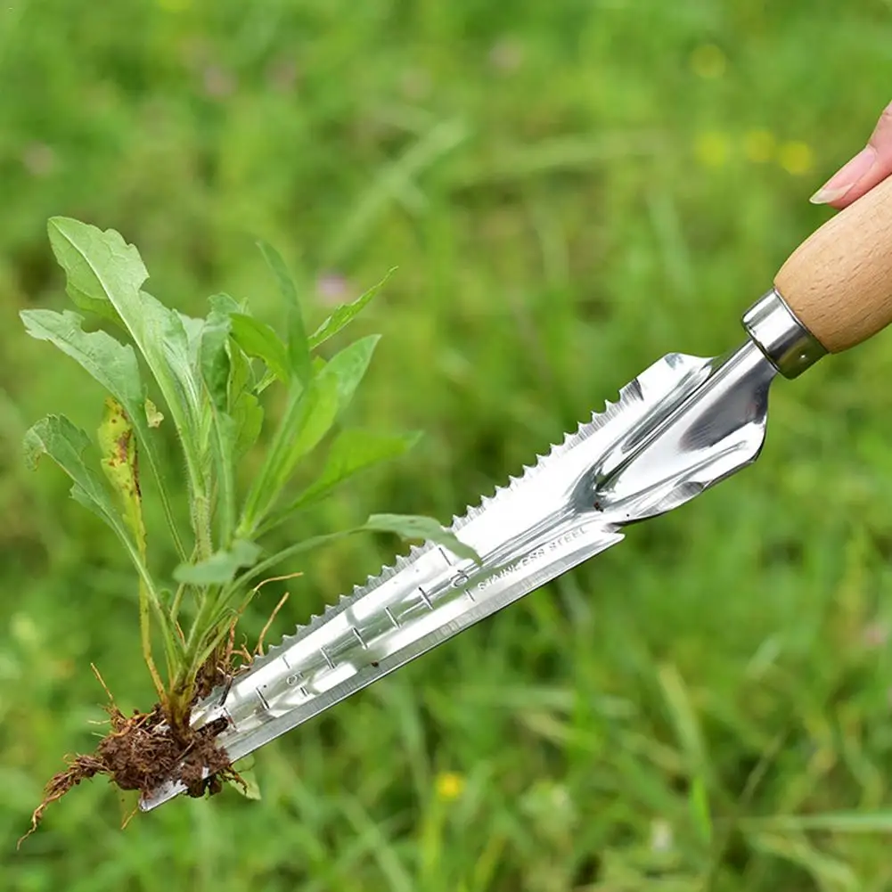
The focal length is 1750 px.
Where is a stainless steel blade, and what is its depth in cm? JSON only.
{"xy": [511, 542], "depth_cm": 44.2}
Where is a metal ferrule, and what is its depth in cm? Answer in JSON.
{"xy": [781, 335], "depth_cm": 45.5}
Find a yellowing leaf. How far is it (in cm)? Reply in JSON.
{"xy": [122, 465], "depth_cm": 43.2}
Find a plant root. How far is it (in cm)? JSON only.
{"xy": [163, 739], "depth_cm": 43.7}
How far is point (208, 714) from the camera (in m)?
0.438
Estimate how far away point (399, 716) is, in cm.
63.2
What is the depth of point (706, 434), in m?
0.457
